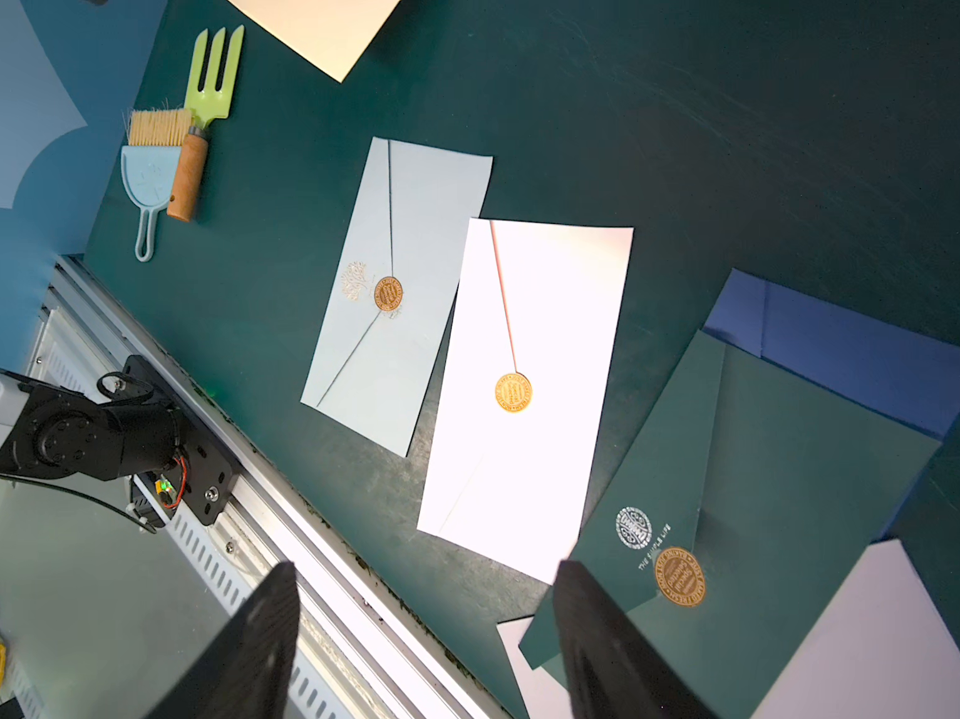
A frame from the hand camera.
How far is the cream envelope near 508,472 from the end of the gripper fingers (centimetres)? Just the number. 21.1
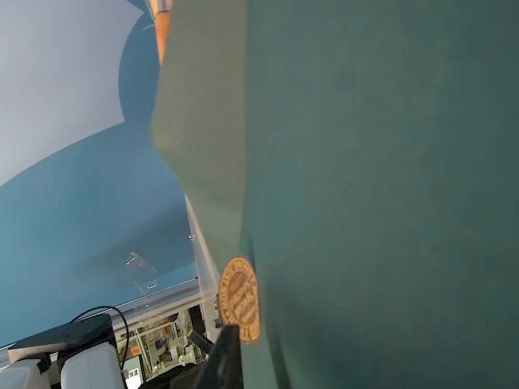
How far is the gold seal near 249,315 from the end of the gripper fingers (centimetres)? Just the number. 2.2
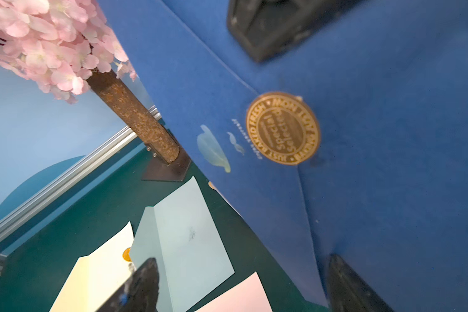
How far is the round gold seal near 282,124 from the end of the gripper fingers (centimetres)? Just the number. 6.5
